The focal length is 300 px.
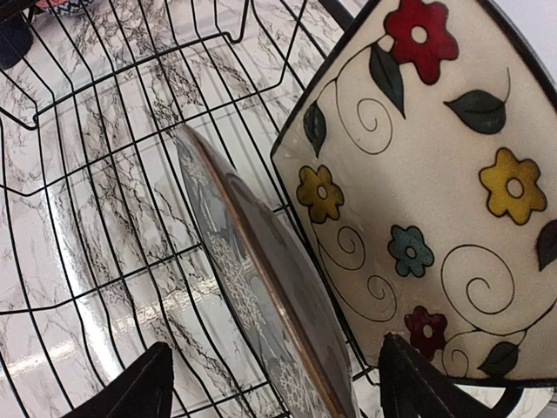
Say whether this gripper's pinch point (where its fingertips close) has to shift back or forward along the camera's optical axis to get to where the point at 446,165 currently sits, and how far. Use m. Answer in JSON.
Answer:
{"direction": "forward", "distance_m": 0.034}

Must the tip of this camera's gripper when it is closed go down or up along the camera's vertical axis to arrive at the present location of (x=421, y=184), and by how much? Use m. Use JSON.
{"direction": "up", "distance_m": 0.064}

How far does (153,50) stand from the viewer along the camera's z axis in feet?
1.043

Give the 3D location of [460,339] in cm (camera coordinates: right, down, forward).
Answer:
(11.2, 7.8, 14.1)

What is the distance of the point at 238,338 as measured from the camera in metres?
0.251

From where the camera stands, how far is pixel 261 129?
30.2 centimetres

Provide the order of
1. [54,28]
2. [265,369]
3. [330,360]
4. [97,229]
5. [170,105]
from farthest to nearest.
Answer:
[54,28], [170,105], [97,229], [265,369], [330,360]

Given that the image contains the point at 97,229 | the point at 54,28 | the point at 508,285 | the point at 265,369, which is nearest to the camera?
the point at 508,285

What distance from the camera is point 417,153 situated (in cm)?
14.2

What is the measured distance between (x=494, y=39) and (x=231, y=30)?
1.083ft

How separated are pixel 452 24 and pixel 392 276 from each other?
0.155 meters

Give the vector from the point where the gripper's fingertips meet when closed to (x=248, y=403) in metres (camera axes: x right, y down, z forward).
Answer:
(-0.022, 0.129, 0.142)

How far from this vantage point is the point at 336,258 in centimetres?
23.4

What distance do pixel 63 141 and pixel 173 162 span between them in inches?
5.65

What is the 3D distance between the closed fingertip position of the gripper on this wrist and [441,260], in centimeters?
11.0

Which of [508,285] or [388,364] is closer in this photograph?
[388,364]

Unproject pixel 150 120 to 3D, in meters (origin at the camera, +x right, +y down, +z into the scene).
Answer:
(-0.130, -0.092, 0.294)

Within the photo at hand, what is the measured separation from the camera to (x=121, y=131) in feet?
0.946

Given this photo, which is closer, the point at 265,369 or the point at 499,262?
the point at 499,262

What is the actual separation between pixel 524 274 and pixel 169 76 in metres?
0.363

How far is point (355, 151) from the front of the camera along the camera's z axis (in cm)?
18.2

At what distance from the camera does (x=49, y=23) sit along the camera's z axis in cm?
32.3

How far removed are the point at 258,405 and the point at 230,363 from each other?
0.050 meters

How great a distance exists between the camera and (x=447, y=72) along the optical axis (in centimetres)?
10.8

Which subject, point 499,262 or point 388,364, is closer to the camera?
point 388,364

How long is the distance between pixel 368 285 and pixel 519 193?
0.444 ft

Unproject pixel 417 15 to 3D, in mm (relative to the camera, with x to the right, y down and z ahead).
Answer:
(66, -87, 106)
